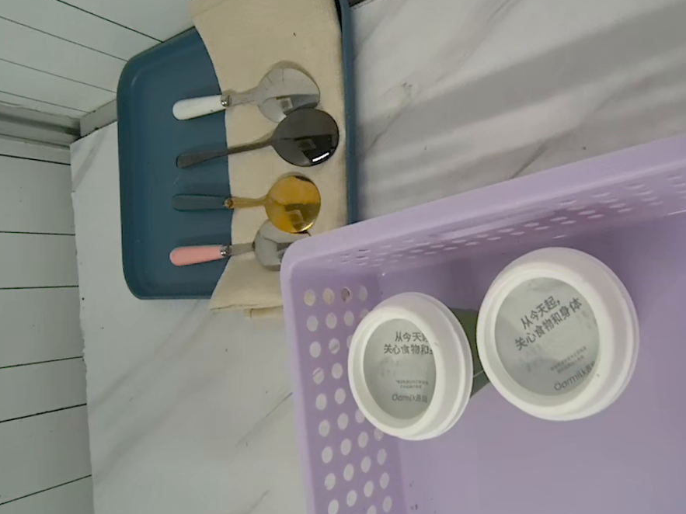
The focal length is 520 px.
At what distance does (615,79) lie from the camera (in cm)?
26.3

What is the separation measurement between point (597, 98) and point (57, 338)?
25.90 inches

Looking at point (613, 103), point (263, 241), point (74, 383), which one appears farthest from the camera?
point (74, 383)

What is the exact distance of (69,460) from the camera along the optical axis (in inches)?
27.22

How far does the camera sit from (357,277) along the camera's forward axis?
0.354m

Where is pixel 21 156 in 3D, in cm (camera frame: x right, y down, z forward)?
(-35.5, -10.5, 69.9)

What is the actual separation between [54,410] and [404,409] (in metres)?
0.560

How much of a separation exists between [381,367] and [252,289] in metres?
0.171

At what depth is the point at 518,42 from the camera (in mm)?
305

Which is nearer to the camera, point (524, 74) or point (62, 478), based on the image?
point (524, 74)

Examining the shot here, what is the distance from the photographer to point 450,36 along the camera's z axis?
33.8 cm

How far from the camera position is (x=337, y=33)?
1.266 ft

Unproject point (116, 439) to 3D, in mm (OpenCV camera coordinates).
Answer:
(-239, 189, 634)

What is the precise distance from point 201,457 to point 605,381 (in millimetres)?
424

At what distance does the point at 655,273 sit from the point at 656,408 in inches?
2.62

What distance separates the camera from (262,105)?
0.435m

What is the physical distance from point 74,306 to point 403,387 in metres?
0.561

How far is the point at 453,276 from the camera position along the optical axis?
330 mm

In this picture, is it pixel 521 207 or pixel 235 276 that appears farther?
pixel 235 276

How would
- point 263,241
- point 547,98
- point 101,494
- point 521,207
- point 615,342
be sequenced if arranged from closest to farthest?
point 615,342 < point 521,207 < point 547,98 < point 263,241 < point 101,494

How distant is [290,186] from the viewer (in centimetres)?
42.0

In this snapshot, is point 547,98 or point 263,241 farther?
point 263,241

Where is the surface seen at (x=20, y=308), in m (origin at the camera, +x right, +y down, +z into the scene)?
(-0.350, 0.057, 0.680)
